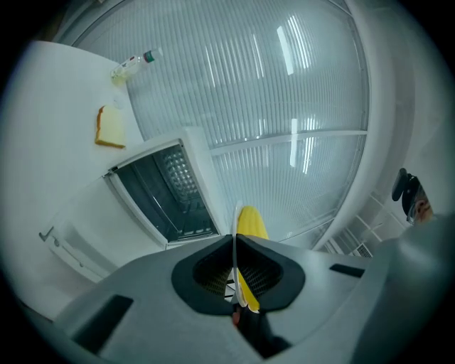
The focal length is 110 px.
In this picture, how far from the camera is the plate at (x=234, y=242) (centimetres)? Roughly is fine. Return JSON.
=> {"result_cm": 10}
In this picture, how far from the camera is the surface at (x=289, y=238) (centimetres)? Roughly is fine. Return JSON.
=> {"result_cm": 103}
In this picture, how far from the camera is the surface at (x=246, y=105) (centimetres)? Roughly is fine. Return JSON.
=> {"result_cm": 40}
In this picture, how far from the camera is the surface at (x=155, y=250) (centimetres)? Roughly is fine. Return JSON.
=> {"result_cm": 31}
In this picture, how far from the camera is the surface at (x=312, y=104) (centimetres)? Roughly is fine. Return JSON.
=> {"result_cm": 41}
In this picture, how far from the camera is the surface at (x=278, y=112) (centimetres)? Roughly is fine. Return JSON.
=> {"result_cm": 42}
